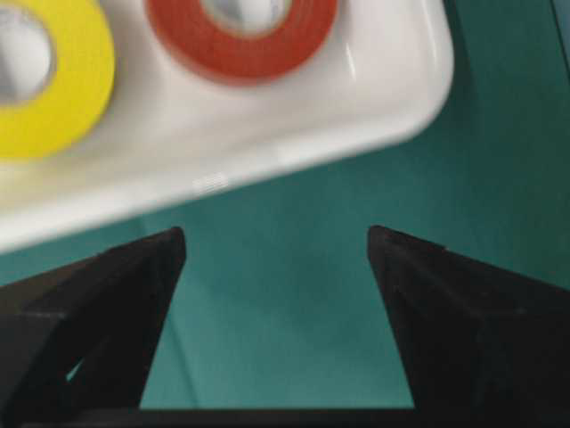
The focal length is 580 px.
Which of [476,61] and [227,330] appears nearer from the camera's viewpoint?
[227,330]

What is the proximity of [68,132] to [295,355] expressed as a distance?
130 millimetres

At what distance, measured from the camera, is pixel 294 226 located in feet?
0.820

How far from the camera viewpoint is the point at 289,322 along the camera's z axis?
25.1cm

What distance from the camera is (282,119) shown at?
24.2 cm

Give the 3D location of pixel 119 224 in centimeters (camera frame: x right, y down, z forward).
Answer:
(-6.4, 0.1, 22.8)

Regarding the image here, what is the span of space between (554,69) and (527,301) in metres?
0.240

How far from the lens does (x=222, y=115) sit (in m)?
0.237

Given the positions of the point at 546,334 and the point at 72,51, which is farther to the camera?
the point at 72,51

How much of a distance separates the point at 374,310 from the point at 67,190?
0.142m

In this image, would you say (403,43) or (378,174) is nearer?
(403,43)

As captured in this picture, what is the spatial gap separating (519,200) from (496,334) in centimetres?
22.5

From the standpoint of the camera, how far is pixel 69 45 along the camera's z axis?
0.200 meters

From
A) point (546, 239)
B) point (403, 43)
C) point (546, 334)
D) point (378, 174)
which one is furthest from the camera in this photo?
point (546, 239)

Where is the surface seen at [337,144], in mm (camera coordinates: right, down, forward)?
(20, -28, 210)

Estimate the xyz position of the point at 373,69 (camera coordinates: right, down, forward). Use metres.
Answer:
(0.039, -0.065, 0.245)

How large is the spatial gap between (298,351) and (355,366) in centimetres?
2.9

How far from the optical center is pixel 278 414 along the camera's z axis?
0.234 feet

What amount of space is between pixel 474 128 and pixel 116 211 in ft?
0.576

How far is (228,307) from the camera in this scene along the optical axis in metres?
0.242

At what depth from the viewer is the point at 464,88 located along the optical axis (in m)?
0.274

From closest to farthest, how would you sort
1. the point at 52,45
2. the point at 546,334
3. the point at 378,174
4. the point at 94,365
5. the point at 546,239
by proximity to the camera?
the point at 546,334
the point at 94,365
the point at 52,45
the point at 378,174
the point at 546,239

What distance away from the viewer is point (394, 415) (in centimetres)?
7.1
